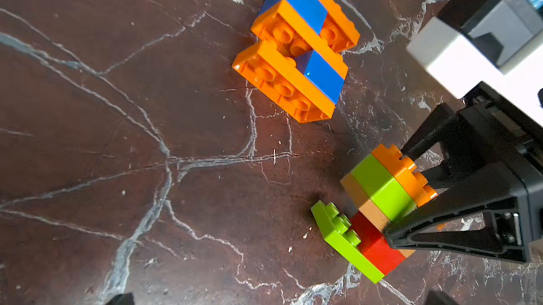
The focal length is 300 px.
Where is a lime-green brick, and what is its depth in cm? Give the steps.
Location: (334, 223)
Endpoints: (318, 201), (367, 277)
Apparent span = √((367 - 318)² + (277 - 201)²) = 90 px
Actual span ≈ 6.0 cm
Distance = focal length × actual span / apparent span = 300 × 6.0 / 90 = 20.0 cm
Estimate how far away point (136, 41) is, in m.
0.155
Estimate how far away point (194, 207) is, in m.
0.168
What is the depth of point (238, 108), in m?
0.188
